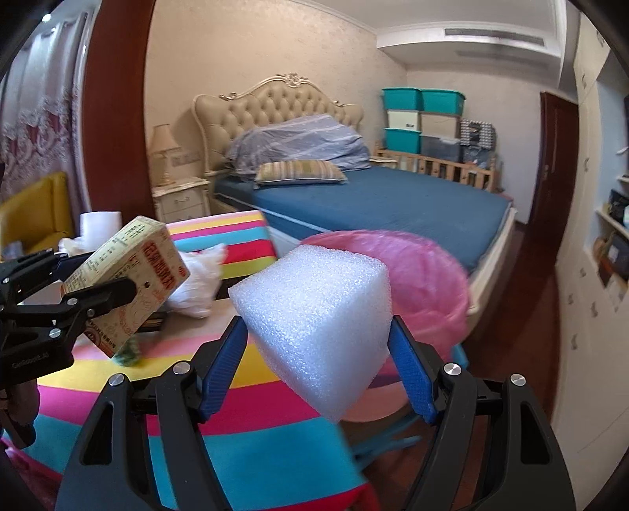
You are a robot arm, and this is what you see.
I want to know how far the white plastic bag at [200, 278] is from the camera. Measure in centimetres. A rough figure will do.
about 25 cm

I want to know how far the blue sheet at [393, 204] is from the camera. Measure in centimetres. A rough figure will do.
about 107 cm

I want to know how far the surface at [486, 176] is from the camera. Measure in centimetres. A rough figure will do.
about 226 cm

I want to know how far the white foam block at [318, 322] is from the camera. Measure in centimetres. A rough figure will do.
about 7 cm

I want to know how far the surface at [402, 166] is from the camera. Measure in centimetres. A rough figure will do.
about 311 cm

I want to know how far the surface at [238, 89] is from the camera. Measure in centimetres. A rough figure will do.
about 175 cm

